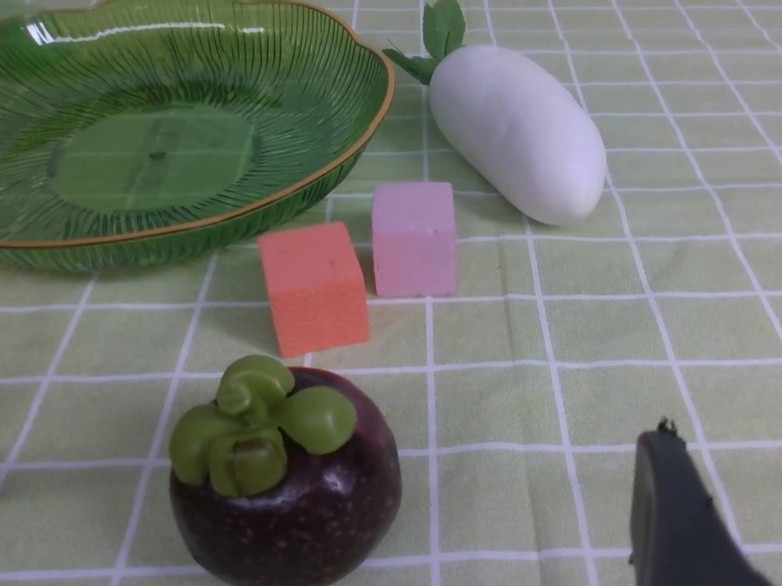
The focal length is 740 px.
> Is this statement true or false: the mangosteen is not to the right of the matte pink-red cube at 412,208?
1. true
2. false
1
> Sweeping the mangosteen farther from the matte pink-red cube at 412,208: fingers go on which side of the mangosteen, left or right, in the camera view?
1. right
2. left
1
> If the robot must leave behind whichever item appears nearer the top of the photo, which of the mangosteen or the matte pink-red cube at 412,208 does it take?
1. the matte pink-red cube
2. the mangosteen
2
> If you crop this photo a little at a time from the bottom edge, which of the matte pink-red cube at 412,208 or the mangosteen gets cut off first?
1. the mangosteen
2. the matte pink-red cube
1
